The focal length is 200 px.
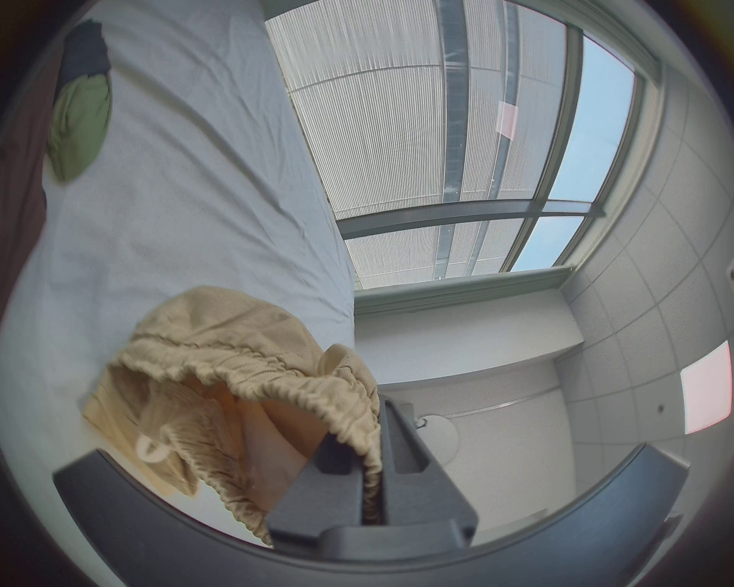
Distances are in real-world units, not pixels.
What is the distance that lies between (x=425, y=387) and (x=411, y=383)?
457mm

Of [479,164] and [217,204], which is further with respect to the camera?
[479,164]

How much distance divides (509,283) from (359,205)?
1.758m

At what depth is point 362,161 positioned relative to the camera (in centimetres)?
107.6

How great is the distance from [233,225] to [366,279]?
5.157 feet

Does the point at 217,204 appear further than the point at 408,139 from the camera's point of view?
No

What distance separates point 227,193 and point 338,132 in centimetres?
91.4

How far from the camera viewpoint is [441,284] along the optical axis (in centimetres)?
185.0

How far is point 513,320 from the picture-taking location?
1.956 meters

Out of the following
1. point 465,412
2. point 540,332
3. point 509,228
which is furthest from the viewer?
point 465,412

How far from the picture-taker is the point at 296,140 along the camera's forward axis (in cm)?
69.7

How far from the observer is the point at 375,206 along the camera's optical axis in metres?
1.380

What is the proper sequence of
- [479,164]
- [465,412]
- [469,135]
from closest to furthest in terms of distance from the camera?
[469,135], [479,164], [465,412]

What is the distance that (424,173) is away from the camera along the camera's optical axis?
3.807 ft

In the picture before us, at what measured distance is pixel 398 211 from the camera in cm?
140.2

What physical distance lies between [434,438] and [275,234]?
2.663m

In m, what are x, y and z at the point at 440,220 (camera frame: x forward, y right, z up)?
(1.324, 0.531, 0.528)

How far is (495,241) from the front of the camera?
1604mm

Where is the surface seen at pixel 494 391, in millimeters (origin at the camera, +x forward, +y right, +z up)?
(2156, 1684, -1285)

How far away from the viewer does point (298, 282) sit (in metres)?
0.642

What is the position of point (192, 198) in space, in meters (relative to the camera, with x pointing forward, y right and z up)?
(0.253, -0.301, 0.166)

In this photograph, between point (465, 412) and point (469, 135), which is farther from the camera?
point (465, 412)

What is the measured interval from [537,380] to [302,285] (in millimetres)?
3213
